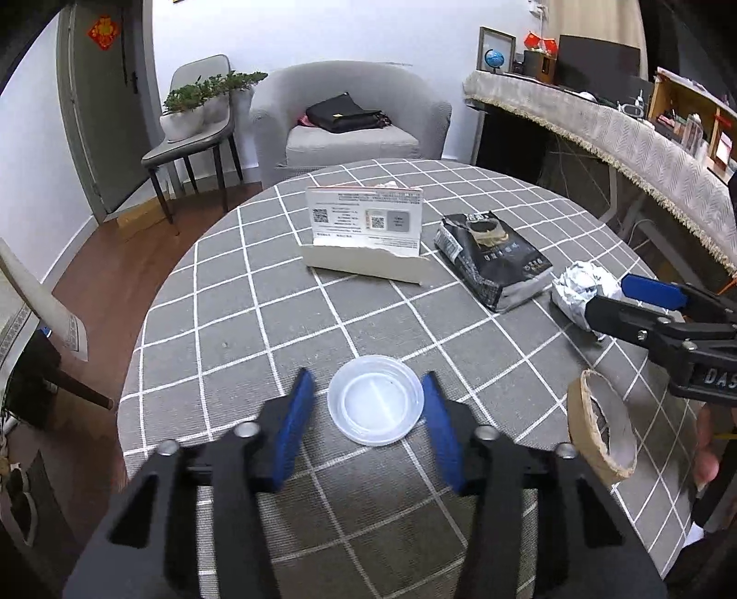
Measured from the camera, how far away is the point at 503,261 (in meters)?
0.161

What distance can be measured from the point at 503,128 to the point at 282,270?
1504 millimetres

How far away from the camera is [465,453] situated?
72mm

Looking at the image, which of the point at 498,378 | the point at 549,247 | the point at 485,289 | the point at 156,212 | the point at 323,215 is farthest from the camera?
the point at 156,212

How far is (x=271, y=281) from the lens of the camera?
172 mm

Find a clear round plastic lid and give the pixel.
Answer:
(376, 400)

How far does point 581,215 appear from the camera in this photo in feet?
0.872

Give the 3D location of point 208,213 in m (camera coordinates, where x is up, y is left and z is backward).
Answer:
(0.482, 0.825, -1.254)

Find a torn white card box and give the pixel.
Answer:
[364, 240]

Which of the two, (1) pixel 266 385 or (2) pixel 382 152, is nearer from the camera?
(1) pixel 266 385

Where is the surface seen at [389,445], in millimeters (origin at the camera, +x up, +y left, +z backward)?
(-59, -10, -109)

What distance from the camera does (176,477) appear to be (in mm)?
52

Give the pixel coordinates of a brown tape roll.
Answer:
(599, 429)

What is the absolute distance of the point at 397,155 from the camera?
920mm

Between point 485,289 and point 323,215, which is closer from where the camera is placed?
point 485,289

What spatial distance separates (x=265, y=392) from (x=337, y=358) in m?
0.039

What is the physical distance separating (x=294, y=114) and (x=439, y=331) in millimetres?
1265

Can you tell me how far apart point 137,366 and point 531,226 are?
1.093ft

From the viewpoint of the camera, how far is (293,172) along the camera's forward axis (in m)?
0.893

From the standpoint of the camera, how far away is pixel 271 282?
17.2 centimetres
